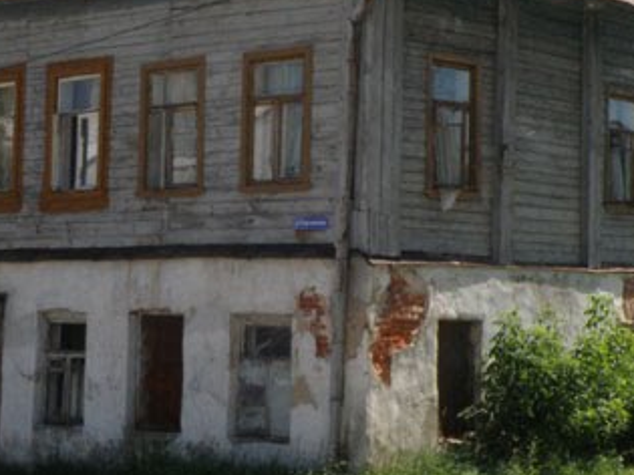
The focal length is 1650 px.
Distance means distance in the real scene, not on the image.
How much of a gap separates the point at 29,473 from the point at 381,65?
663 cm

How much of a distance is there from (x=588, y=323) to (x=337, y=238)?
400cm

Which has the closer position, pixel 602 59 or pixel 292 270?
pixel 292 270

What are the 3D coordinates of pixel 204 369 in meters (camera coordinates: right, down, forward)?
(-1.31, 1.53, 19.23)

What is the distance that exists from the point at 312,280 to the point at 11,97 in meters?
6.16

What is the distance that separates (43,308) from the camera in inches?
835

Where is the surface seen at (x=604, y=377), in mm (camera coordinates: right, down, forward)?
(3382, 1641, 19539)

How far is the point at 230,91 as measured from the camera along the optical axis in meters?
19.6

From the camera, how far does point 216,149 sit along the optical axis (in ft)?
64.6

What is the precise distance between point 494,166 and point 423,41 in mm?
1928

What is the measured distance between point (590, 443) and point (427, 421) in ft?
6.36

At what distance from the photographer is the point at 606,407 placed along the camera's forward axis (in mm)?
19221

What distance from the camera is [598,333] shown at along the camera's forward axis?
2053 centimetres

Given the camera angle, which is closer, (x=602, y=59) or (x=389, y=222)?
(x=389, y=222)

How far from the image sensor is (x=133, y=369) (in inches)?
792

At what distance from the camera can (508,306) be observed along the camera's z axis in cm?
2003

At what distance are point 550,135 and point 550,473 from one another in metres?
4.71

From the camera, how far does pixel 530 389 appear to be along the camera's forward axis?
18990mm

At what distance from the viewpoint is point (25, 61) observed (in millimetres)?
21913

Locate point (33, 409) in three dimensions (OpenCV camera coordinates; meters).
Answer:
(-3.63, 2.20, 21.09)
